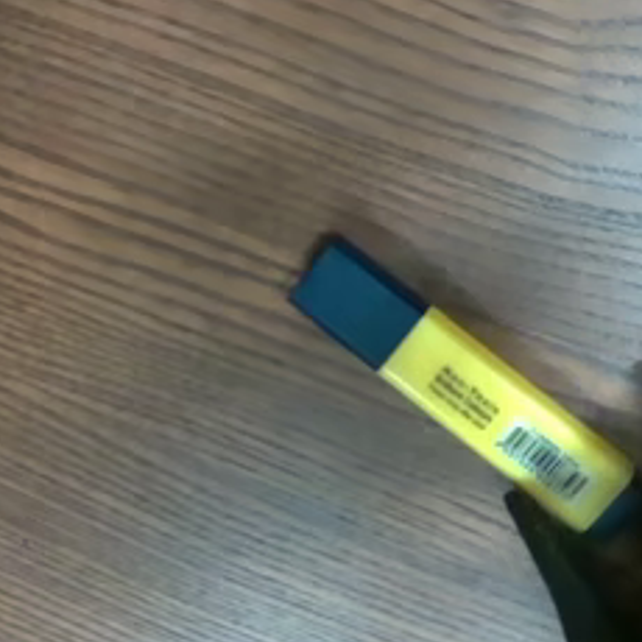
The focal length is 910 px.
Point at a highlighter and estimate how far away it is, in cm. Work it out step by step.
Pixel: (397, 333)
Edges: (310, 266), (634, 521)
Span in pixels = √((634 - 310)² + (521 - 266)²) = 412 px
Real span ≈ 11.8 cm
Distance = focal length · real span / span in pixels = 910 · 11.8 / 412 = 26.1 cm
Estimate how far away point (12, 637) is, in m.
0.294
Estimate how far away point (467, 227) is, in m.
0.263
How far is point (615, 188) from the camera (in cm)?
25.7
